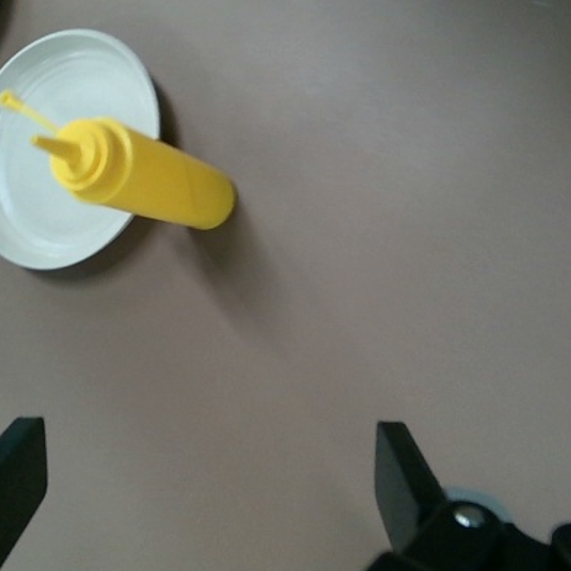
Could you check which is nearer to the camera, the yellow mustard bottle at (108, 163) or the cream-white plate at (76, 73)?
yellow mustard bottle

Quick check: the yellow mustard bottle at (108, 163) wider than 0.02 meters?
yes

